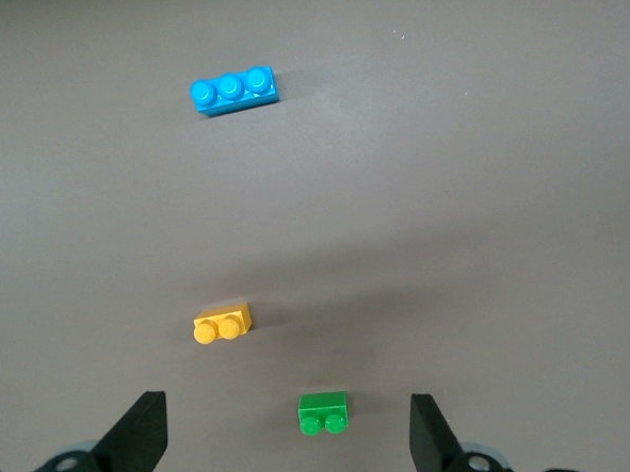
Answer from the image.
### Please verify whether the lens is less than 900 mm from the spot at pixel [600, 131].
Yes.

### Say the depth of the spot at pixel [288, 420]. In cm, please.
57.2

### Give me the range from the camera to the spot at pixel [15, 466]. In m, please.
0.598

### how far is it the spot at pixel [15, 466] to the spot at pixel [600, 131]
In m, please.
0.925

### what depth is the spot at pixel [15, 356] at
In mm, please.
572

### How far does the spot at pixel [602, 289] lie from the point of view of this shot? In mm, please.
532

